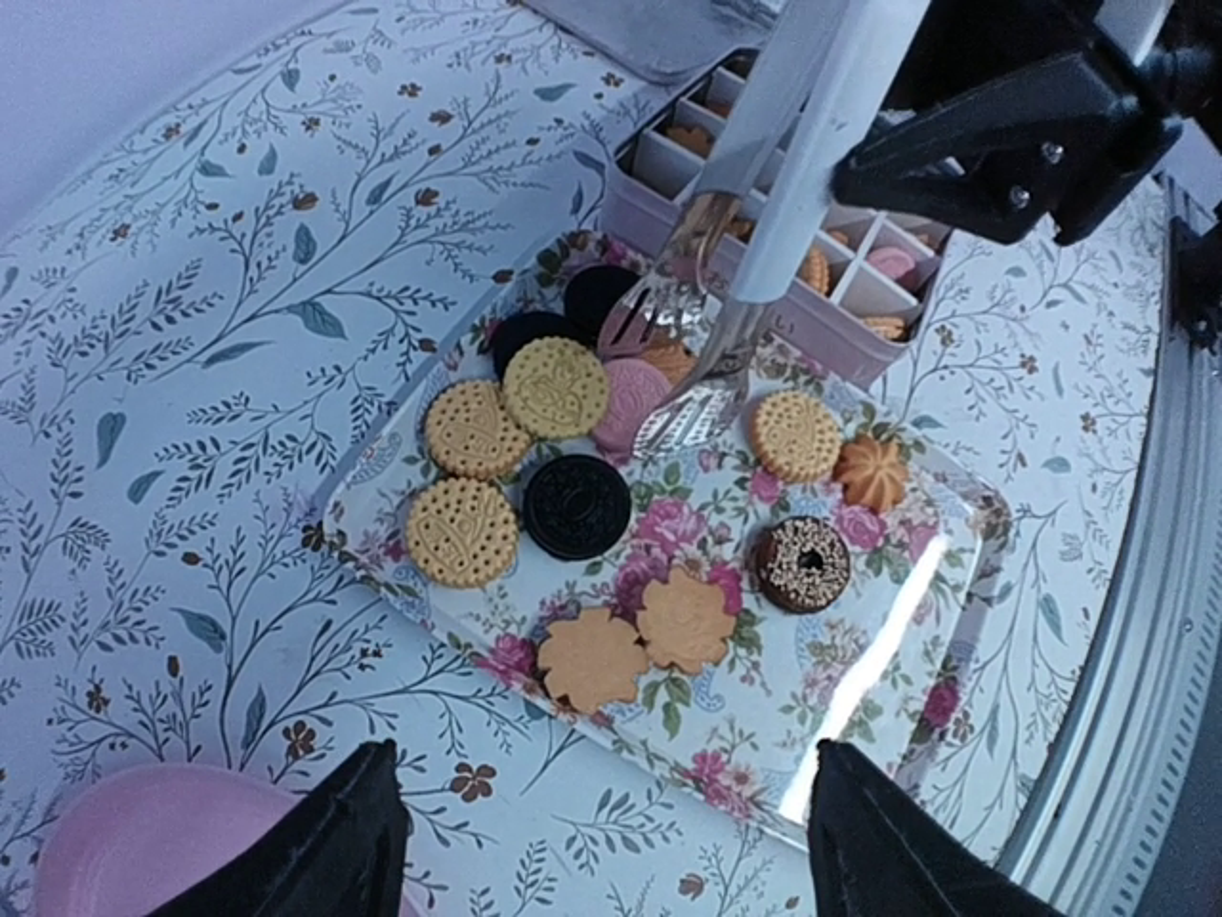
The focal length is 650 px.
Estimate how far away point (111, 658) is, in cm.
23.1
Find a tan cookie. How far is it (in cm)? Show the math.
Position in the image: (592, 658)
Edge pixels: (545, 676), (639, 645)
Size in pixels = √((639 − 545)² + (676 − 645)²) = 99 px
Physical size ≈ 4.0 cm
Distance from the camera = focal length × physical size / size in pixels = 650 × 4.0 / 99 = 26.3 cm
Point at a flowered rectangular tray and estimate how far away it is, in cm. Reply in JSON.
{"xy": [732, 734], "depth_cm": 26.1}
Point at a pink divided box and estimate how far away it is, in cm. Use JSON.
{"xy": [837, 335], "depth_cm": 30.0}
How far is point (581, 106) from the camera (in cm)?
39.6
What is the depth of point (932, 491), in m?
0.321
